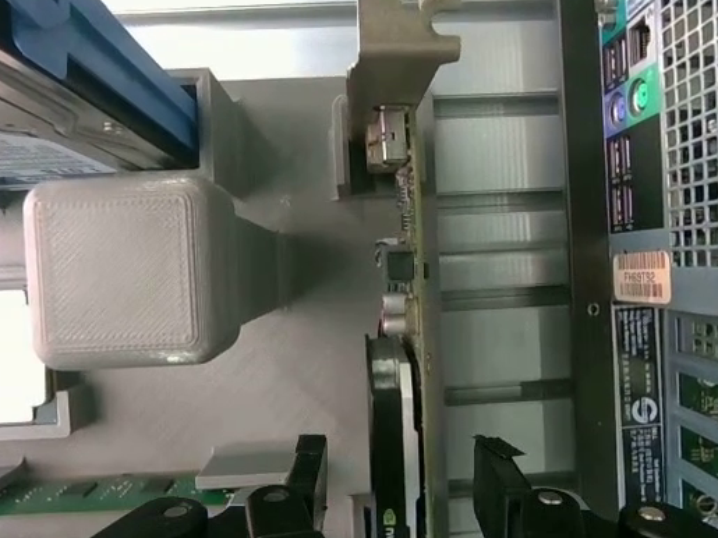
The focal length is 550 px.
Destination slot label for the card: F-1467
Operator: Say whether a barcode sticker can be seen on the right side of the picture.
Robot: Yes, there is one.
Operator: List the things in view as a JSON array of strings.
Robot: ["graphics card seen edge-on", "metal bracket", "black gripper fingers", "grey rounded block", "blue and metal device", "green circuit board", "metal rack with slats", "computer back panel with ports", "barcode sticker"]
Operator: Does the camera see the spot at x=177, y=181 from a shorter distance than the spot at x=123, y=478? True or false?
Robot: true
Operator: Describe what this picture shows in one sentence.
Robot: A black two-fingered gripper is positioned around a graphics card seen edge-on, with grey blocks, a green circuit board and the back of a computer nearby.
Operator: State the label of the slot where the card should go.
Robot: The card should go to slot F-1467.
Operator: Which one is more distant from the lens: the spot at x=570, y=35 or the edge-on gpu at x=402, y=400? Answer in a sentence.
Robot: The spot at x=570, y=35 is more distant.
